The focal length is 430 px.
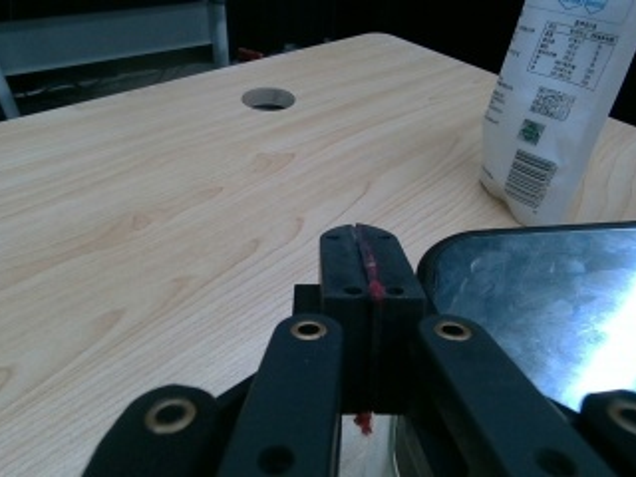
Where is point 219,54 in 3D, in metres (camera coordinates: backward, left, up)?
(-1.594, 0.366, 0.683)

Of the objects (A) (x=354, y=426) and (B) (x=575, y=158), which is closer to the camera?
(A) (x=354, y=426)

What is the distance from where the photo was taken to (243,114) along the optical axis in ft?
1.22

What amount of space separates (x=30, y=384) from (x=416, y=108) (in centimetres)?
36.2

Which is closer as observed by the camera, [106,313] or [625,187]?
[106,313]

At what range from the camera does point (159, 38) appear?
1.48 m

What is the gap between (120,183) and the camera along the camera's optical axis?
287mm

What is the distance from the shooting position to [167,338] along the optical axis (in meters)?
0.20

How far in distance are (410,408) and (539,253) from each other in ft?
0.17

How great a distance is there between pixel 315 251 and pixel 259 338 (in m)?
0.07

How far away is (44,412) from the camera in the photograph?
172 mm

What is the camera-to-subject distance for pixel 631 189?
0.33 metres

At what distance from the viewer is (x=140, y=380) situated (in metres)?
0.18

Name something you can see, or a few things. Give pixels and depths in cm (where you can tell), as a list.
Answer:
- carton (565, 98): 24.1 cm
- shiny lid (587, 299)

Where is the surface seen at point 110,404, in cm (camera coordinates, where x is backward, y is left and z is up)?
(-17.7, 8.6, -6.9)

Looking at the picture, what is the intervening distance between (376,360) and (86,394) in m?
0.15

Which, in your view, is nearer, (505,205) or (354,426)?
(354,426)

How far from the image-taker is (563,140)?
0.25 m
